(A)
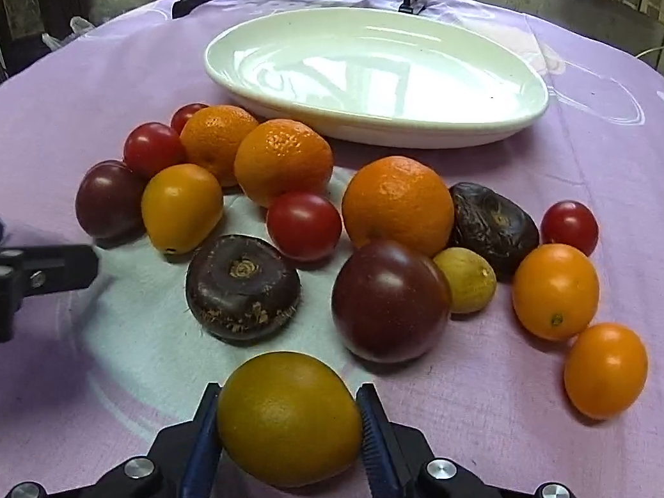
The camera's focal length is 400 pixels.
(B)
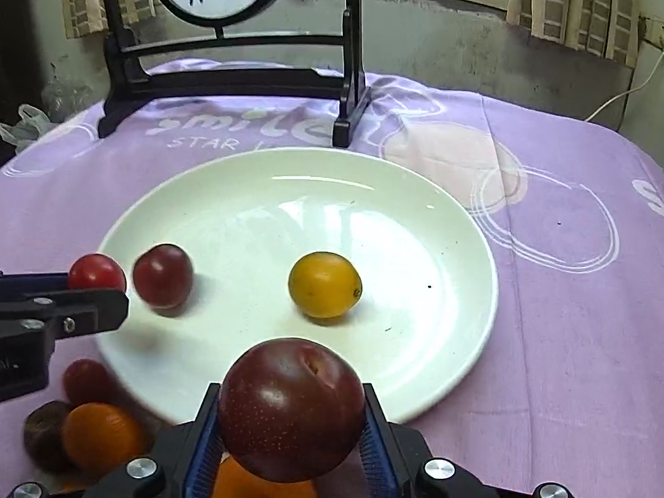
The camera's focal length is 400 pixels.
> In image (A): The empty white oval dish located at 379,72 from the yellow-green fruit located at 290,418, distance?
28.5 centimeters
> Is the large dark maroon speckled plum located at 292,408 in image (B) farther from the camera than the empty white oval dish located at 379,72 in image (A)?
no
